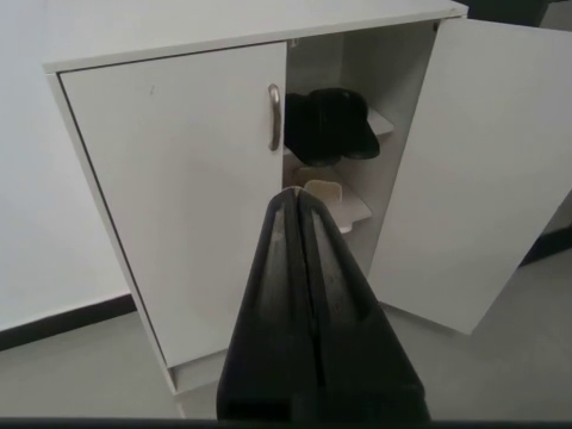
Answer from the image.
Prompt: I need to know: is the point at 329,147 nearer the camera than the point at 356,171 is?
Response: yes

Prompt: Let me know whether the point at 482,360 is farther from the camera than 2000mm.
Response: no

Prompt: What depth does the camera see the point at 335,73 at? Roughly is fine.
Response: It's roughly 856mm from the lens.

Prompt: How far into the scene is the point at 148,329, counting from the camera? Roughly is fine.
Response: Its depth is about 663mm.

